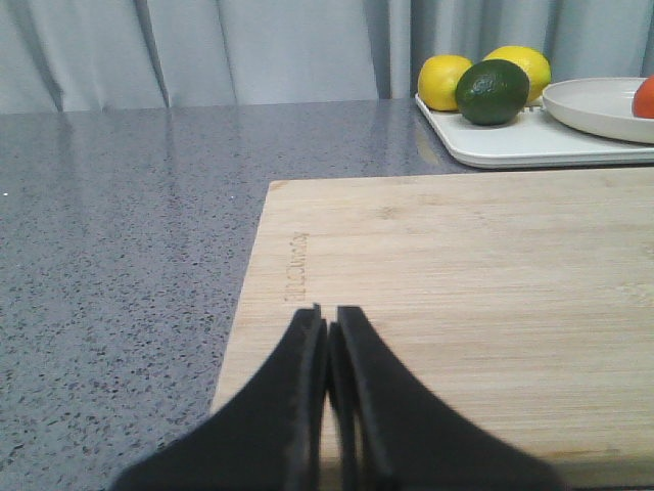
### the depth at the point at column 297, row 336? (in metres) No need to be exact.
Roughly 0.11 m

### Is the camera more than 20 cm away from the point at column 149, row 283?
Yes

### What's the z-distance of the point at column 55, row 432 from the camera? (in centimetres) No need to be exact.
Roughly 19 cm

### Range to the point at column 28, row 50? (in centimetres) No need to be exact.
Roughly 62 cm

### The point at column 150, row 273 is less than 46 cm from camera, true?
Yes

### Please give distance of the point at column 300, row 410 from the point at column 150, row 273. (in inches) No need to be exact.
Roughly 9 in

